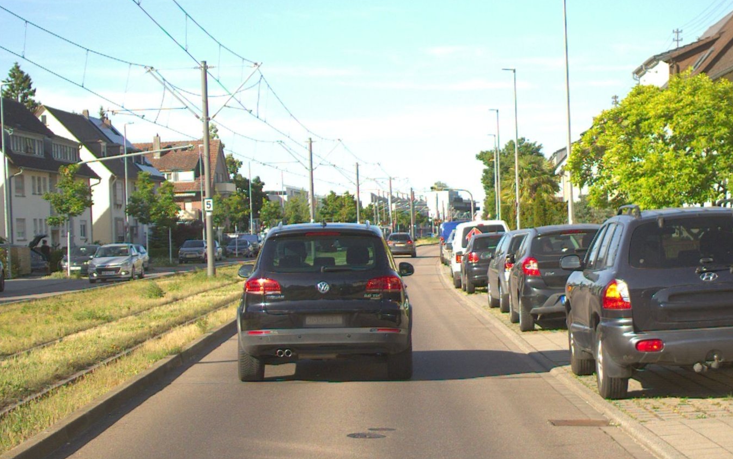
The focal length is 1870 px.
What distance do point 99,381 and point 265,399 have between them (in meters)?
2.32

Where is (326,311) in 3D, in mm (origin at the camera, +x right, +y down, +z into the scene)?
(-396, 812, 18637)

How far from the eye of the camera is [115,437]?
14541 mm

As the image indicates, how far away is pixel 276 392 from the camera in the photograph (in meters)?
18.6

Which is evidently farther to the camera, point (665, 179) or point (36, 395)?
point (665, 179)

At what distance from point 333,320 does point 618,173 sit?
3024 cm

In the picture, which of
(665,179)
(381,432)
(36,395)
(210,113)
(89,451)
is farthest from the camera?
(210,113)

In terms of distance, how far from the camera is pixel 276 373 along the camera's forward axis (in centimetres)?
1929

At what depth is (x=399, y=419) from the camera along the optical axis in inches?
619

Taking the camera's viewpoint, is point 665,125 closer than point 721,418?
No

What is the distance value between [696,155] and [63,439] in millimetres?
33335

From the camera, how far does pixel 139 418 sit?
16.0 meters

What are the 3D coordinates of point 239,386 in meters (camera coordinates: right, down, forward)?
(-1.32, 1.62, 19.45)

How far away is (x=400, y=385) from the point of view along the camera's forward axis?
62.8 feet

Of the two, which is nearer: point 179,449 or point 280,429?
point 179,449

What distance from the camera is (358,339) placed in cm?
1856

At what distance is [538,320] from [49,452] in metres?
15.0

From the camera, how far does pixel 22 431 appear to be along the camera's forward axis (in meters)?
14.3

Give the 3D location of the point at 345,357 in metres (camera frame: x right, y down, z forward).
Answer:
(-0.21, 1.27, 18.63)

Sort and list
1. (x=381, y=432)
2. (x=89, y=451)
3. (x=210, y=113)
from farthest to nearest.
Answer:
(x=210, y=113)
(x=381, y=432)
(x=89, y=451)

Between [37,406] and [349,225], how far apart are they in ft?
15.8

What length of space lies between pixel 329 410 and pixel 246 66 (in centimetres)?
4579

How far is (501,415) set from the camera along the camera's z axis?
1621cm
